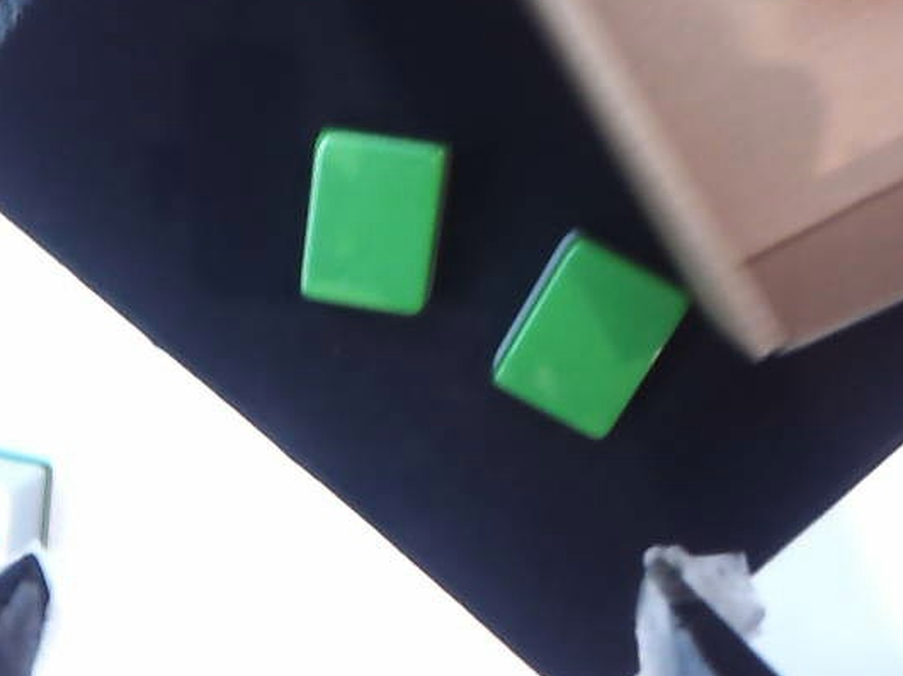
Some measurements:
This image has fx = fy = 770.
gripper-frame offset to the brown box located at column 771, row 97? right by 0.100 m, then up by 0.023 m, then forward by 0.135 m
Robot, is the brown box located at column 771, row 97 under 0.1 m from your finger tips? no
